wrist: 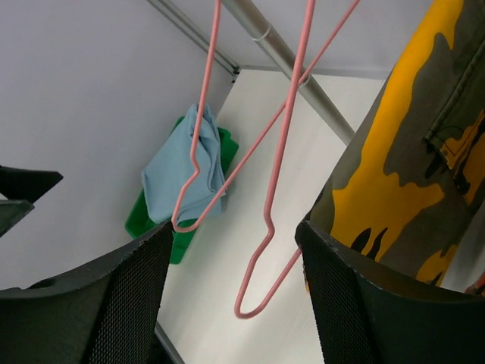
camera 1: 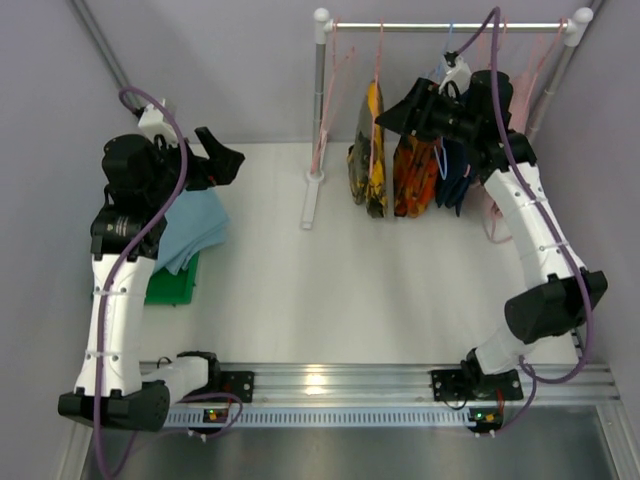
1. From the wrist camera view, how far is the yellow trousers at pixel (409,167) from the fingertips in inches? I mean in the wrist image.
6.5
